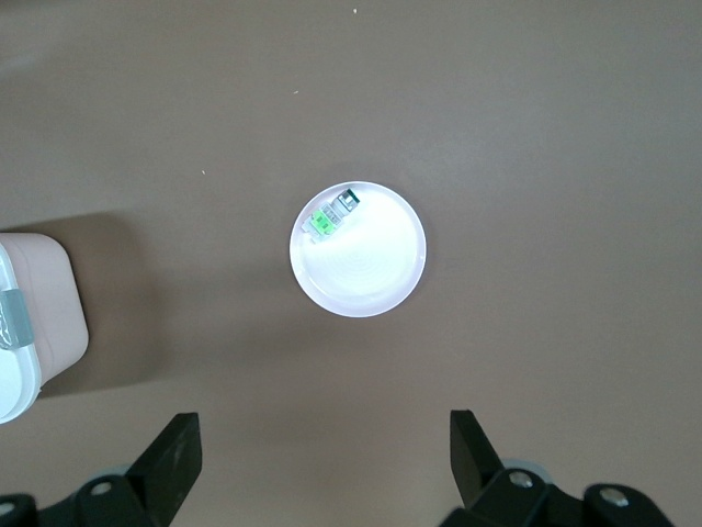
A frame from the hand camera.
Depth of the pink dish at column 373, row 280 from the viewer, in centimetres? About 59.0 centimetres
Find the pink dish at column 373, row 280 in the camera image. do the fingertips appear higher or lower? Lower
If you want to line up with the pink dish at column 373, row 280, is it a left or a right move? Right
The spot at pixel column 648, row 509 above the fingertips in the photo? No
